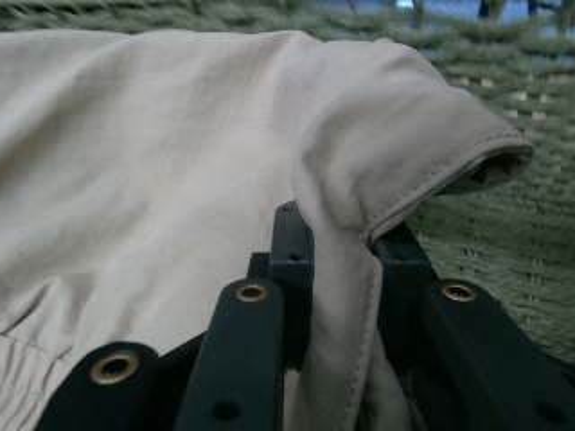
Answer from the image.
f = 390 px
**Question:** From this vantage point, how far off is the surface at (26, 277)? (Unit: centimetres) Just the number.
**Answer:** 12.8

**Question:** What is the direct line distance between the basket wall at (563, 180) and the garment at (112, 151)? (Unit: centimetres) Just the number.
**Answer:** 20.1

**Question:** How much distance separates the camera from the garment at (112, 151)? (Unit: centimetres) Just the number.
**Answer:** 15.5

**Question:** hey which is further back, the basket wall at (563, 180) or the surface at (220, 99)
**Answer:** basket wall at (563, 180)

